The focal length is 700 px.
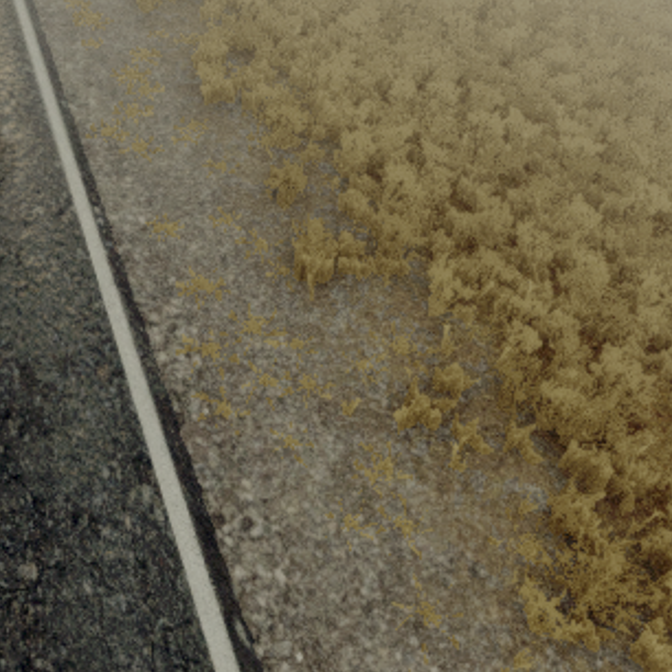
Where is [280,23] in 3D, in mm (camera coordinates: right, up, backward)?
(-967, 5457, -11417)

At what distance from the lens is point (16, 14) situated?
10718 millimetres

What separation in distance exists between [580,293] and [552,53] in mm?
6292

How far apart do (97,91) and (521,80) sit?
711 cm

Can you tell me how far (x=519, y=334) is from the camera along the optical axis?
7995mm

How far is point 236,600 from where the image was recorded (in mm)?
5965

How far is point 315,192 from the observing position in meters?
9.28

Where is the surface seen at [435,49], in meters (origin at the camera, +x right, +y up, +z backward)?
(1.76, 5.07, -11.89)

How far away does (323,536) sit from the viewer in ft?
21.2

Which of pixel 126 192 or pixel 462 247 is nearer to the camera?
pixel 126 192

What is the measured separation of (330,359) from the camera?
7628mm

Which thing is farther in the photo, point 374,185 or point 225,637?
point 374,185

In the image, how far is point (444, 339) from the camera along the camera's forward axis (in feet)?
25.7

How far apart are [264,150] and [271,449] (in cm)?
464

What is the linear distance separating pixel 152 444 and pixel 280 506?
1.25 m

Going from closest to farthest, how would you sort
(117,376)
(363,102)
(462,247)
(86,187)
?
(117,376) → (86,187) → (462,247) → (363,102)

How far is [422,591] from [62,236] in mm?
5184

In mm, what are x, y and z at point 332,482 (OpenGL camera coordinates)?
(-69, -1251, -6792)

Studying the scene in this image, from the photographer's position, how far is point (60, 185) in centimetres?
832

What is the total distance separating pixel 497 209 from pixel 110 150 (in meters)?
5.20

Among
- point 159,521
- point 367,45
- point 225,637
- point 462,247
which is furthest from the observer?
point 367,45

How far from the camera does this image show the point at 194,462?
6597 mm

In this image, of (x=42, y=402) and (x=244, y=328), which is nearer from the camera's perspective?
(x=42, y=402)
